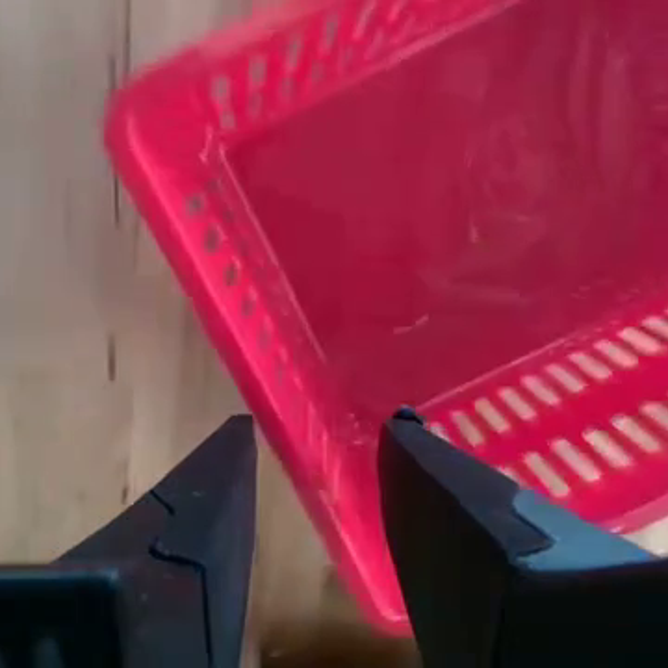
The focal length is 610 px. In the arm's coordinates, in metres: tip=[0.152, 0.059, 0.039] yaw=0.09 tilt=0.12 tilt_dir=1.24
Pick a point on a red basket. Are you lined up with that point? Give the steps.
Red basket: pixel (494, 201)
Going straight down, the gripper lands at: (298, 364)
Error right in the picture: about 0.050 m
Error up in the picture: about 0.041 m
Picture right, in the arm's axes = (cos(yaw), sin(yaw)) = (cos(0.09), sin(0.09)) = (0.996, 0.090)
Picture up, in the arm's axes = (-sin(yaw), cos(yaw)) = (-0.090, 0.996)
Move = error right * picture right + error up * picture up = 0.050 * (0.996, 0.090) + 0.041 * (-0.090, 0.996) = (0.046, 0.045) m
Target = tip + move = (0.152, 0.059) + (0.046, 0.045) = (0.198, 0.104) m
Length of the move = sqrt(0.046^2 + 0.045^2) = 0.064 m
Lined up (within 0.02 m)? 0.064 >= 0.02, so no
